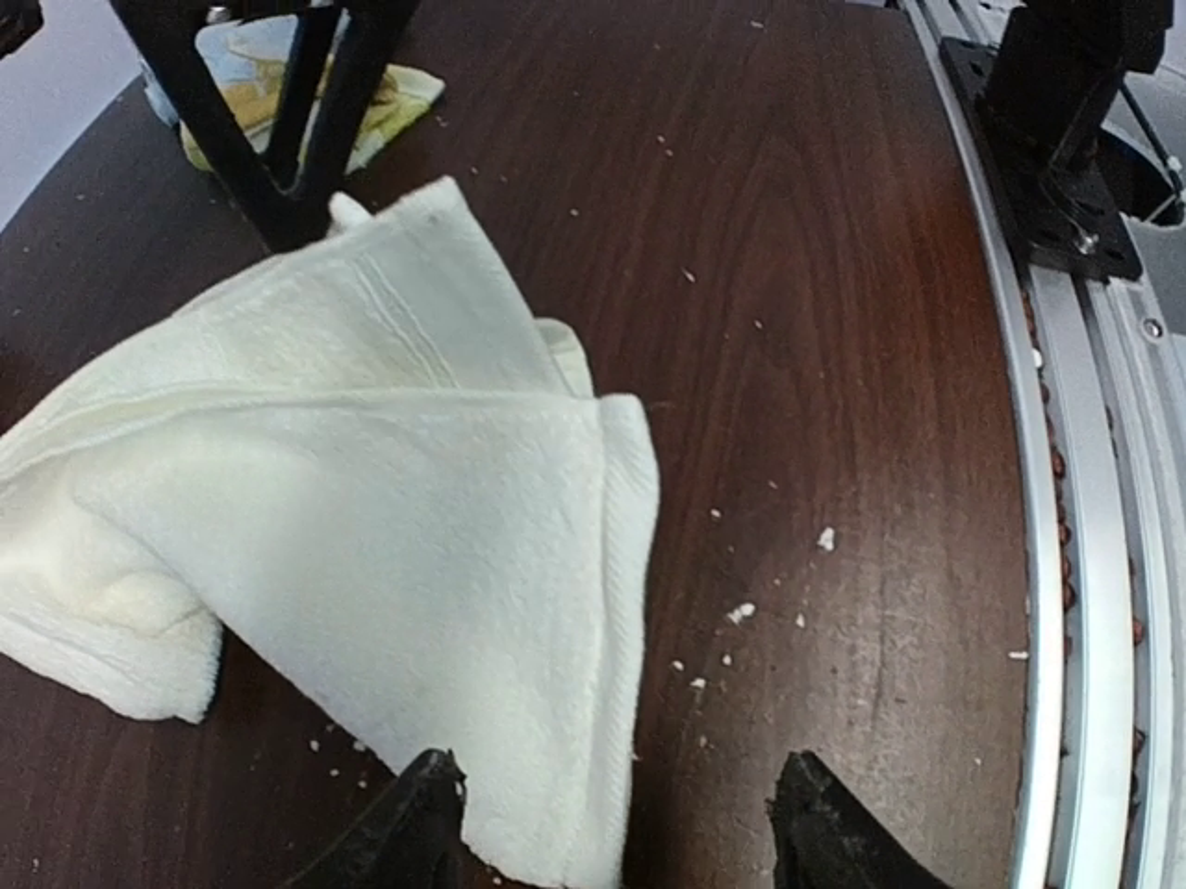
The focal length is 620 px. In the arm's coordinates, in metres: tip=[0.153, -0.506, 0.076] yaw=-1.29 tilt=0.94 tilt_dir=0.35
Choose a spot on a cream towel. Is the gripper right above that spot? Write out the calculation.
Cream towel: at (371, 500)
Spot straight below the gripper: (632, 785)
Offset right in the image: about -0.060 m
Offset up in the image: about 0.062 m
Image right, in the arm's axes = (cos(yaw), sin(yaw)) = (cos(-1.29), sin(-1.29)) = (0.277, -0.961)
Image up, in the arm's axes = (-sin(yaw), cos(yaw)) = (0.961, 0.277)
Move = offset right * image right + offset up * image up = -0.060 * (0.277, -0.961) + 0.062 * (0.961, 0.277) = (0.043, 0.075) m
New position = tip + move = (0.153, -0.506) + (0.043, 0.075) = (0.196, -0.431) m
Distance to move = sqrt(0.043^2 + 0.075^2) = 0.086 m
Lined up (within 0.02 m)? 0.086 >= 0.02, so no
